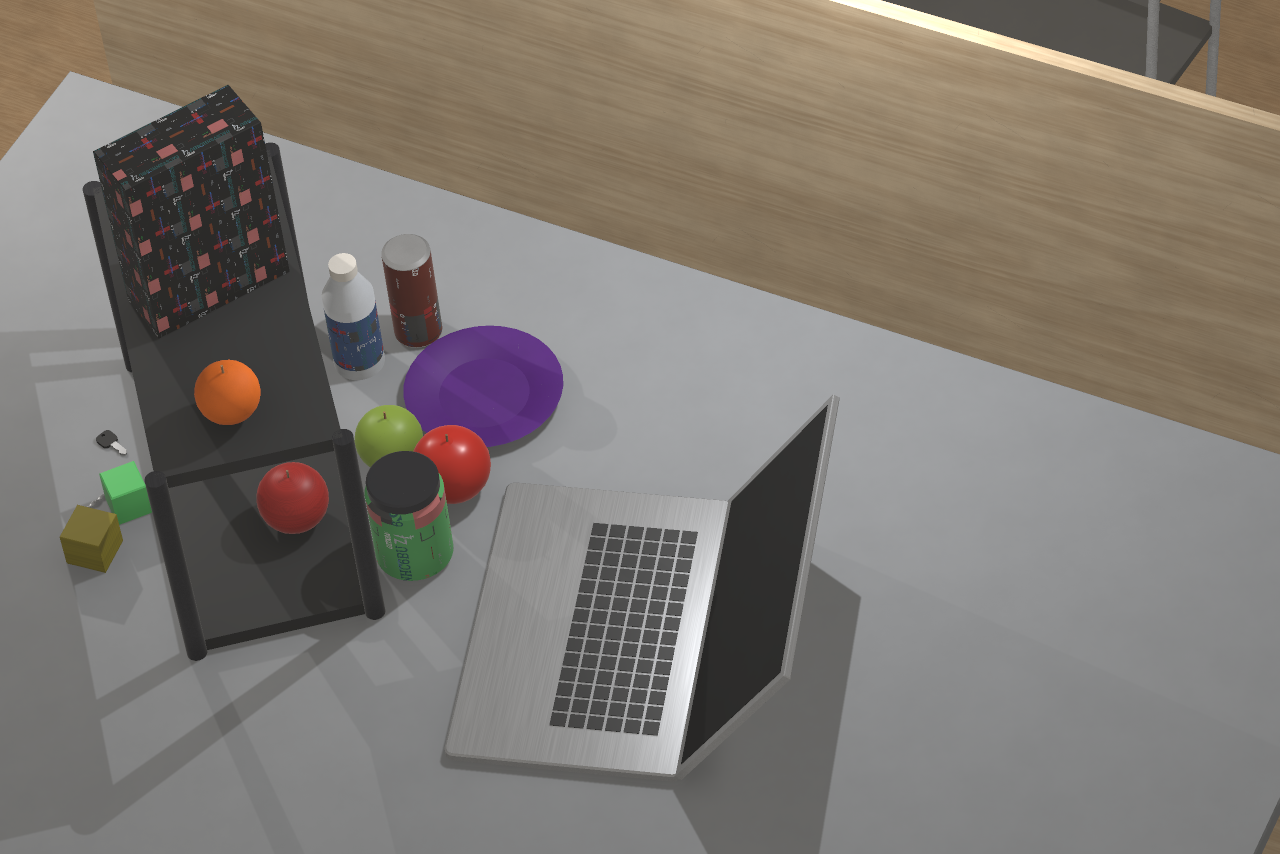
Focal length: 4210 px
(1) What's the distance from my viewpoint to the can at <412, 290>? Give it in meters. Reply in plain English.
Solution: Looks like 4.52 metres.
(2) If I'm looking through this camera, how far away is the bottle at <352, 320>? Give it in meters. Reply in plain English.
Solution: Close to 4.50 metres.
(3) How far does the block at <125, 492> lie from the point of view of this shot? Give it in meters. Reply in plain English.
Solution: The depth is 4.43 metres.
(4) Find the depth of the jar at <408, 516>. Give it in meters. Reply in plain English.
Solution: Roughly 4.31 metres.
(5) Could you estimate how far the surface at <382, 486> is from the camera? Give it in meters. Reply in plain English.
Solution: About 4.31 metres from the camera.
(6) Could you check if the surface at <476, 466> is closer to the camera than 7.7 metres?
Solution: yes
